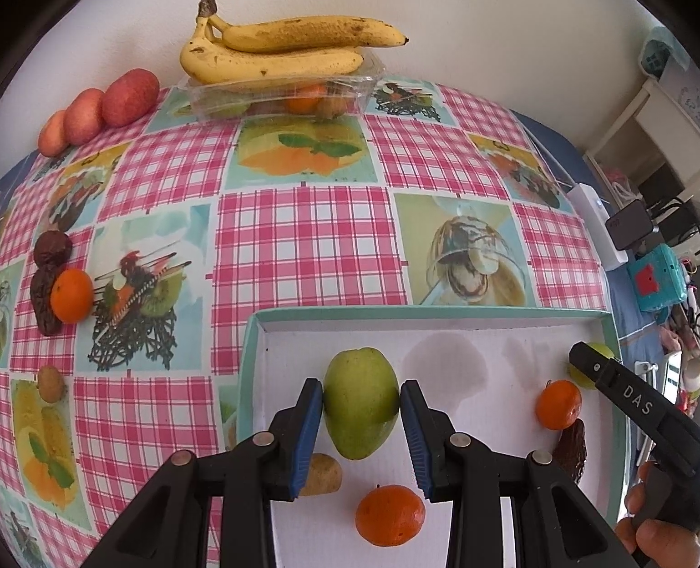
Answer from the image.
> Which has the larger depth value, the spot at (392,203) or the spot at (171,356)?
spot at (392,203)
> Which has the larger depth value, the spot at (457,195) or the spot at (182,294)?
spot at (457,195)
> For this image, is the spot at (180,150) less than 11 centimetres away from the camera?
nope
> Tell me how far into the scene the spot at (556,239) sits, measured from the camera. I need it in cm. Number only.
22.1
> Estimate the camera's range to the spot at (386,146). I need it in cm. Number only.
22.8
